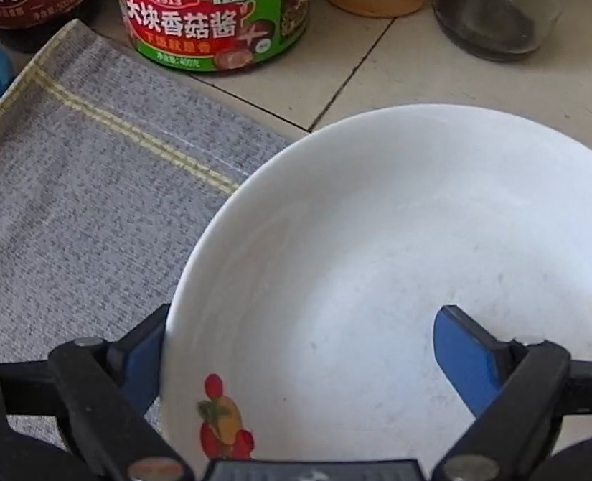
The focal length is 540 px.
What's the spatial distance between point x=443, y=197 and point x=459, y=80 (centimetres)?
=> 10.2
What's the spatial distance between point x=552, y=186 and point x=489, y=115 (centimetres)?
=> 3.3
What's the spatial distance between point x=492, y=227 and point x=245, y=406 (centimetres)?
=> 9.9
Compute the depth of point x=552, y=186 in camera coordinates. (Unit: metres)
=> 0.167
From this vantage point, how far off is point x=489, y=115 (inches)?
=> 6.4
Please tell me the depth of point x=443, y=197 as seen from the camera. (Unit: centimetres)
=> 17.3
